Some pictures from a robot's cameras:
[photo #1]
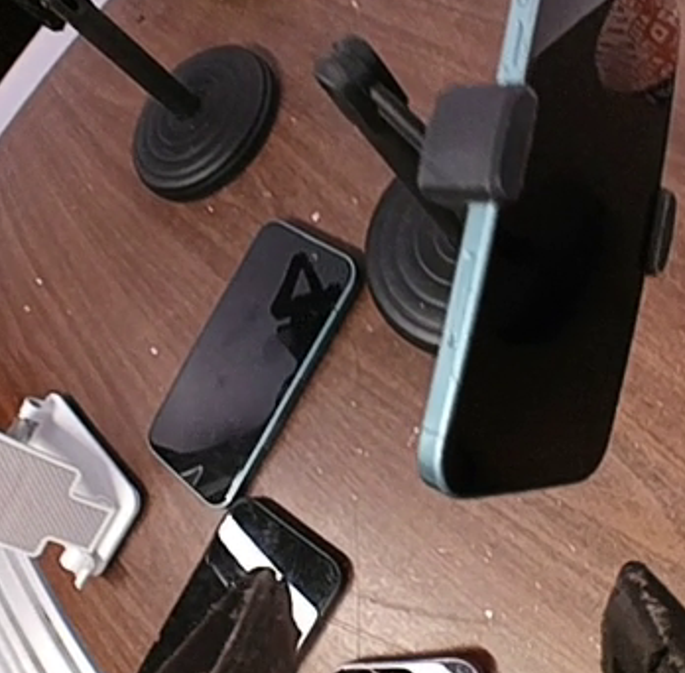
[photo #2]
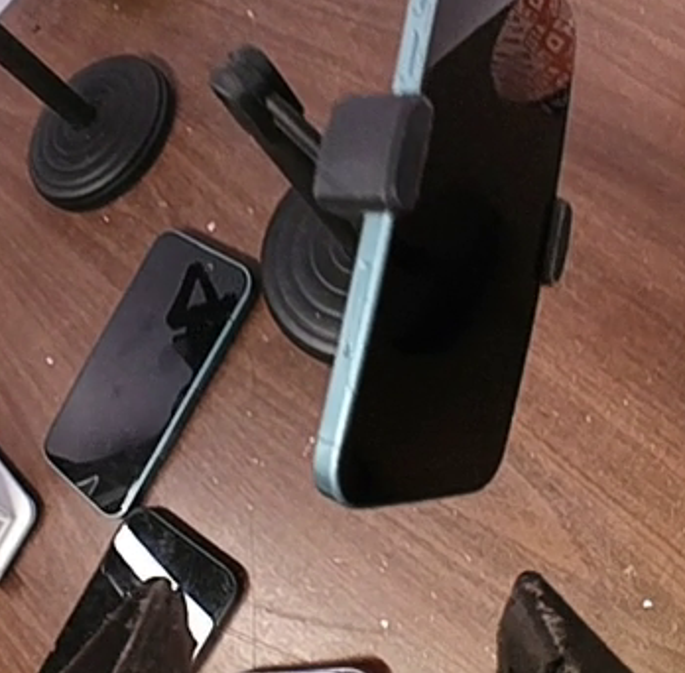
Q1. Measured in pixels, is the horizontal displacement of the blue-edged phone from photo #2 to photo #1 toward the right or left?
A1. right

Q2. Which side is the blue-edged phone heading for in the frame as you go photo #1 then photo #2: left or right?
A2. left

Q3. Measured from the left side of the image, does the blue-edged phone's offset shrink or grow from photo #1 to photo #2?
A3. shrink

